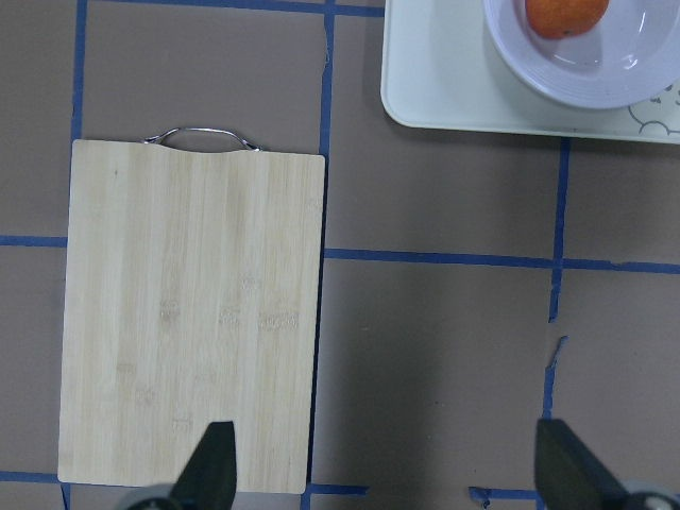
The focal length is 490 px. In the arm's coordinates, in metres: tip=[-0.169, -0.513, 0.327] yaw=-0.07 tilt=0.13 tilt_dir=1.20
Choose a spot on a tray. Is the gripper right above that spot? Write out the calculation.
Tray: pixel (447, 80)
Going straight down, the gripper lands at: (345, 318)
Error right in the picture ≈ 0.103 m
Error up in the picture ≈ 0.232 m
Picture right, in the arm's axes = (cos(yaw), sin(yaw)) = (cos(-0.07), sin(-0.07)) = (0.998, -0.070)
Picture up, in the arm's axes = (-sin(yaw), cos(yaw)) = (0.070, 0.998)
Move = error right * picture right + error up * picture up = 0.103 * (0.998, -0.070) + 0.232 * (0.070, 0.998) = (0.119, 0.224) m
Target = tip + move = (-0.169, -0.513) + (0.119, 0.224) = (-0.050, -0.289) m
Distance to move = sqrt(0.119^2 + 0.224^2) = 0.254 m
Lined up (within 0.02 m)? 0.254 >= 0.02, so no
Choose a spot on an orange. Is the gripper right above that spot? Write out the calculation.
Orange: pixel (554, 18)
Going straight down, the gripper lands at: (345, 318)
Error right in the picture ≈ 0.192 m
Error up in the picture ≈ 0.275 m
Picture right, in the arm's axes = (cos(yaw), sin(yaw)) = (cos(-0.07), sin(-0.07)) = (0.998, -0.070)
Picture up, in the arm's axes = (-sin(yaw), cos(yaw)) = (0.070, 0.998)
Move = error right * picture right + error up * picture up = 0.192 * (0.998, -0.070) + 0.275 * (0.070, 0.998) = (0.211, 0.261) m
Target = tip + move = (-0.169, -0.513) + (0.211, 0.261) = (0.042, -0.252) m
Distance to move = sqrt(0.211^2 + 0.261^2) = 0.336 m
Lined up (within 0.02 m)? 0.336 >= 0.02, so no
